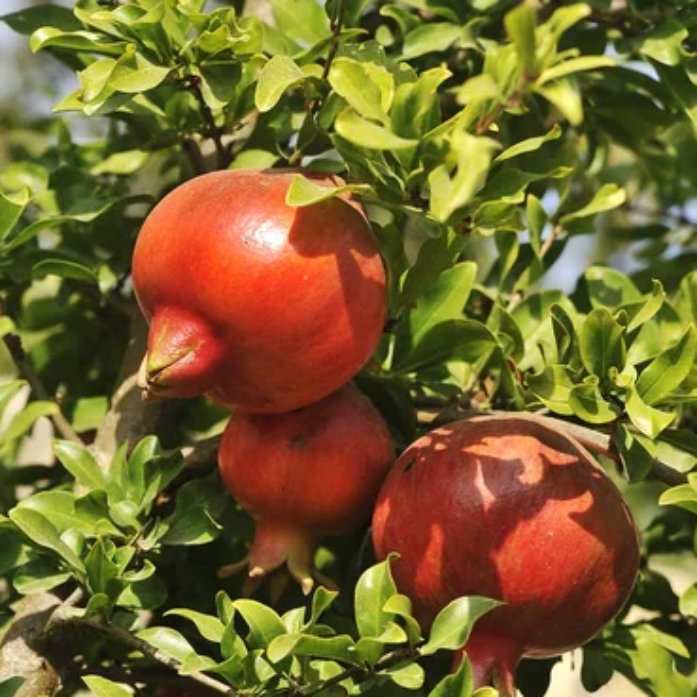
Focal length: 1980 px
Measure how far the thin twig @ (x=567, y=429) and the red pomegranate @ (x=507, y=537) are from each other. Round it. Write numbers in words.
three inches
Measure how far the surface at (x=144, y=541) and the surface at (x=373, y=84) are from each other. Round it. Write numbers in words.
seven inches
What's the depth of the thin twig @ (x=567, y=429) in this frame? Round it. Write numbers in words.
twenty-eight inches
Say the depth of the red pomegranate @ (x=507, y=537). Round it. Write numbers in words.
twenty-six inches
